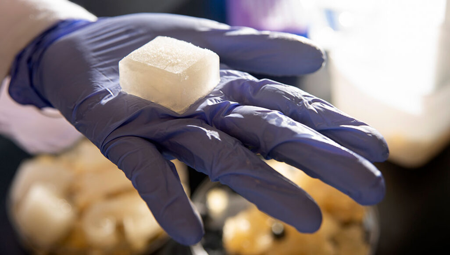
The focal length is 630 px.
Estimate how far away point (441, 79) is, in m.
0.464
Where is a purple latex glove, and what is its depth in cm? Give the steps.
Pixel: (209, 122)
Edges: (17, 60), (379, 173)
Apparent span = √((379 − 17)² + (173 − 60)²) = 379 px
Real span ≈ 19.1 cm
Distance = focal length × real span / apparent span = 630 × 19.1 / 379 = 31.7 cm
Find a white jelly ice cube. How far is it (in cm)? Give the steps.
Pixel: (170, 73)
Edges: (119, 71), (219, 74)
Apparent span = √((219 − 119)² + (74 − 71)²) = 100 px
Real span ≈ 5.2 cm
Distance = focal length × real span / apparent span = 630 × 5.2 / 100 = 32.8 cm
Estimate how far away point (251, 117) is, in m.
0.307
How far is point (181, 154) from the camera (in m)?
0.314
